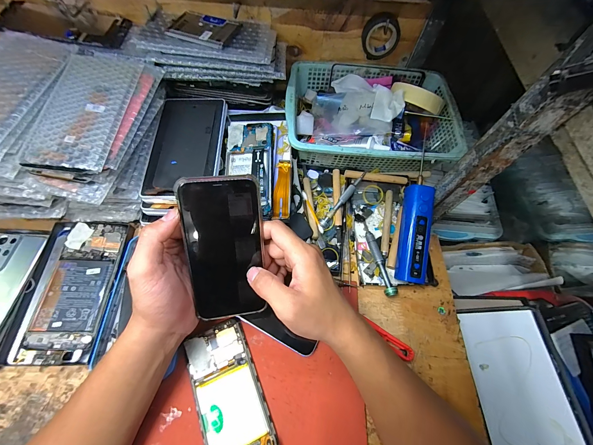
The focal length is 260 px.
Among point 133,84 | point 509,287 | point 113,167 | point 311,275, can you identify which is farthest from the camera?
point 509,287

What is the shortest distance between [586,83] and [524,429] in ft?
1.189

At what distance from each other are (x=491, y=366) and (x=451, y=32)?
54.5 centimetres

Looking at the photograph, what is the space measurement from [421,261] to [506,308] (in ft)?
0.460

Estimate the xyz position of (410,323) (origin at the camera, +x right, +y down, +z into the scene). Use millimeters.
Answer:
(152, 135, 343)

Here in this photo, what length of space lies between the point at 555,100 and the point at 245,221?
10.86 inches

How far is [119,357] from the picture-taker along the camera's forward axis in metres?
0.231

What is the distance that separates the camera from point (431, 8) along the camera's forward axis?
37.4 centimetres

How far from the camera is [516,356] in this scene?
32.7 cm

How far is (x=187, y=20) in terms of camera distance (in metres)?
0.356

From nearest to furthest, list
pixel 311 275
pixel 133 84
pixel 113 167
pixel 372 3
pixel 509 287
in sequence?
pixel 311 275 → pixel 113 167 → pixel 133 84 → pixel 372 3 → pixel 509 287

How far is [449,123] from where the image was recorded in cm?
42.2

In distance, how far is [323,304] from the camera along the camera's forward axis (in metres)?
0.238

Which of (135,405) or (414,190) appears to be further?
(414,190)

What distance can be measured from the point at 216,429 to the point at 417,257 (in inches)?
12.06

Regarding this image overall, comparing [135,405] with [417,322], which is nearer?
[135,405]

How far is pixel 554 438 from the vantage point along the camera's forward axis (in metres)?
0.287

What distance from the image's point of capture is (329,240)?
0.381 meters

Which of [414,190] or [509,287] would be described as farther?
[509,287]

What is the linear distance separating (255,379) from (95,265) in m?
0.254

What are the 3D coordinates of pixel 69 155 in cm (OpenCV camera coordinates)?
(-24.3, -7.2, 27.7)

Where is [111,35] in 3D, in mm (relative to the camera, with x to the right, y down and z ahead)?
(-265, -267, 370)

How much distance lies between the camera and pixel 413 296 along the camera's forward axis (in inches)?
14.13
